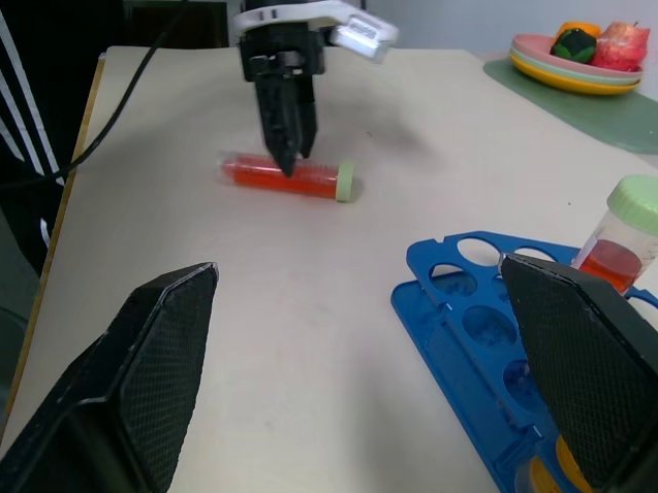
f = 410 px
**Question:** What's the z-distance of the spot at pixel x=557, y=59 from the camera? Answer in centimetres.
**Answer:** 58.1 cm.

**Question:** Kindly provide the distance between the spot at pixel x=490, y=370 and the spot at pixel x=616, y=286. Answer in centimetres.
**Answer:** 7.8 cm.

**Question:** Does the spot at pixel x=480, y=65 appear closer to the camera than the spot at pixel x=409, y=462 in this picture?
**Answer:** No.

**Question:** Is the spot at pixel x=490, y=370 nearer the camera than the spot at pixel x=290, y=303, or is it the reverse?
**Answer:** The spot at pixel x=490, y=370.

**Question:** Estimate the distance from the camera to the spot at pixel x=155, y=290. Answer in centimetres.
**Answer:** 7.3 cm.

